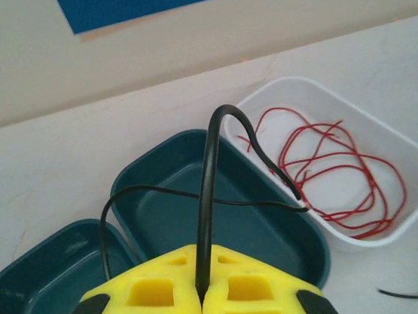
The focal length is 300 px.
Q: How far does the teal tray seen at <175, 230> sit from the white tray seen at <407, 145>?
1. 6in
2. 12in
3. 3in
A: 2. 12in
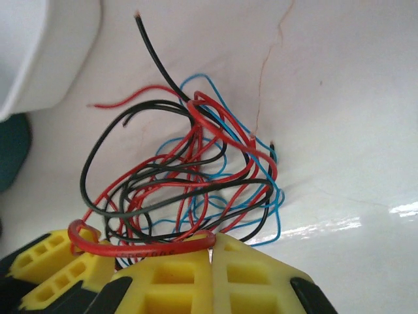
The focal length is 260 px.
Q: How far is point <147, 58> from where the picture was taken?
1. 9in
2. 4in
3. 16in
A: 1. 9in
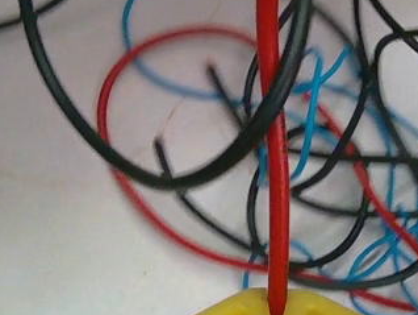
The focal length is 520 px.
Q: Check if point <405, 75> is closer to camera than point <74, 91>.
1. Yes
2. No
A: 2. No
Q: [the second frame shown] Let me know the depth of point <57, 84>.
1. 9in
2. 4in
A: 1. 9in
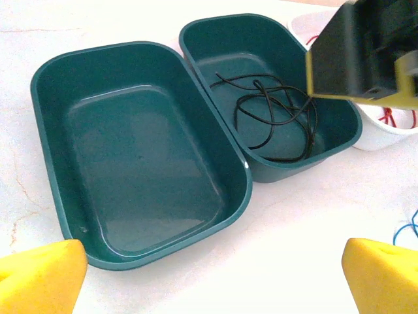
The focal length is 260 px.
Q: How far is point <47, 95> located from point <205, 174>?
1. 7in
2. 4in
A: 1. 7in
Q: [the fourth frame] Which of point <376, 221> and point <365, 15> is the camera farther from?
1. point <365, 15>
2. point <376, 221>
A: 2. point <376, 221>
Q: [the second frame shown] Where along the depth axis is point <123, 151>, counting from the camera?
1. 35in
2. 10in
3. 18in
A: 2. 10in
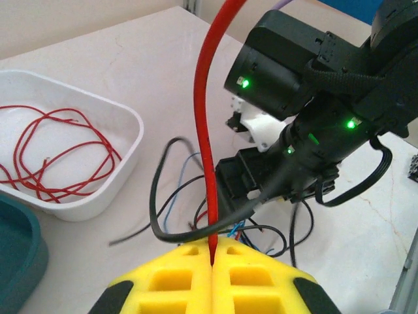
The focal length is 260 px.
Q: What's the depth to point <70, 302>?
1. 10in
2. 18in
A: 1. 10in
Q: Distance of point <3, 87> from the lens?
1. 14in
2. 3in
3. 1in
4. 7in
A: 1. 14in
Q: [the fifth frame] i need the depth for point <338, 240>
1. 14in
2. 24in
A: 1. 14in
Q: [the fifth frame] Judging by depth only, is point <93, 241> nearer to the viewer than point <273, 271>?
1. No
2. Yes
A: 1. No
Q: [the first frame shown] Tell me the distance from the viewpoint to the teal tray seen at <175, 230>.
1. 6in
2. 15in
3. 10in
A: 2. 15in
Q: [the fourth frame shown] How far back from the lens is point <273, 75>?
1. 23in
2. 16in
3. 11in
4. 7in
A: 2. 16in
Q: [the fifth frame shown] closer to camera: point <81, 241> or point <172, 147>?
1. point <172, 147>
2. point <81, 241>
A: 2. point <81, 241>
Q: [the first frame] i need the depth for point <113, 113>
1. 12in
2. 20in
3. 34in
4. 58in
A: 2. 20in
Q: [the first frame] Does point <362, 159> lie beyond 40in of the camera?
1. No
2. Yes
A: 1. No
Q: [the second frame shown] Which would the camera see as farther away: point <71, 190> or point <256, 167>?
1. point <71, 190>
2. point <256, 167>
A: 1. point <71, 190>
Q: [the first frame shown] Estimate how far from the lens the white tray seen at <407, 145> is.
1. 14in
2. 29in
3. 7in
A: 1. 14in
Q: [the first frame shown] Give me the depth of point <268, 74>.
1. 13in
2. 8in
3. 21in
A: 3. 21in
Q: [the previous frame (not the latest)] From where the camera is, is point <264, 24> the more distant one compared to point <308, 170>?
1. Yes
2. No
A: 1. Yes
